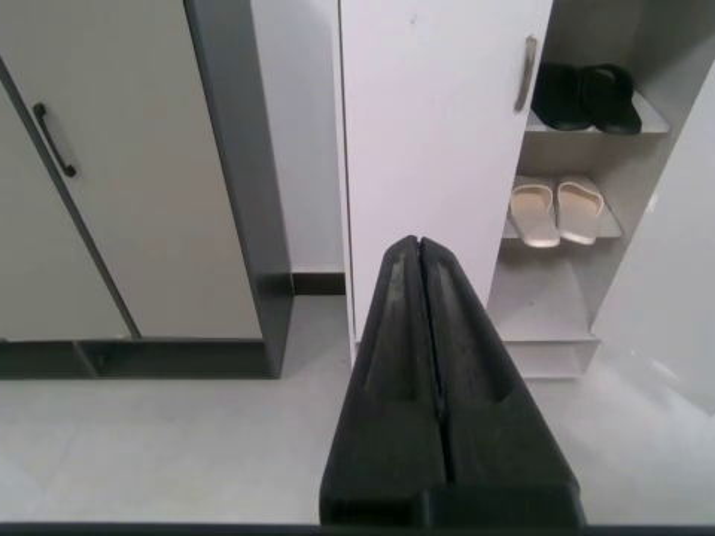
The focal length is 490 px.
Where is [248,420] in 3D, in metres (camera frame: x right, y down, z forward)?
(-0.226, 0.313, 1.009)

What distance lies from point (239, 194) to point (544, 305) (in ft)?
2.15

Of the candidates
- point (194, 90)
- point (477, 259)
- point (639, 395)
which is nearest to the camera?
point (194, 90)

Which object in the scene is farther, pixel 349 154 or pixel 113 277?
pixel 113 277

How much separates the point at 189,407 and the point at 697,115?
1023 millimetres

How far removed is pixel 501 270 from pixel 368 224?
16.87 inches

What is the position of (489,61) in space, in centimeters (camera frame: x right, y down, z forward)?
(16.2, -25.5, 60.2)

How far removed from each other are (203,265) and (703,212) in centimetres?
77.8

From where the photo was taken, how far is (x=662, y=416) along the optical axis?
0.97 m

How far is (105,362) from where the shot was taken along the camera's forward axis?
1068 mm

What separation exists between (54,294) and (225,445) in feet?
1.39

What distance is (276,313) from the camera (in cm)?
104.8

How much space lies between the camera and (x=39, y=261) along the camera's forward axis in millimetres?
848

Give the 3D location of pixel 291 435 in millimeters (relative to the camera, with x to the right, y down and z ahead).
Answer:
(-134, 336, 984)

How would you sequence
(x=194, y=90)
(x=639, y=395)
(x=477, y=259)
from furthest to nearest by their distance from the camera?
1. (x=639, y=395)
2. (x=477, y=259)
3. (x=194, y=90)

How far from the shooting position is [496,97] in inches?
24.90

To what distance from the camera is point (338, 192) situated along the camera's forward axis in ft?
3.49

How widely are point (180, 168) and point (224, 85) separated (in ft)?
0.44

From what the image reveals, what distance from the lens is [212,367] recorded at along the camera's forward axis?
1.06 meters

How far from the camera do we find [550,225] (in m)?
0.86

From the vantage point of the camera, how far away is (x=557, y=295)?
1028mm

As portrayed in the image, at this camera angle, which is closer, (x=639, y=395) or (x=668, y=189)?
(x=668, y=189)
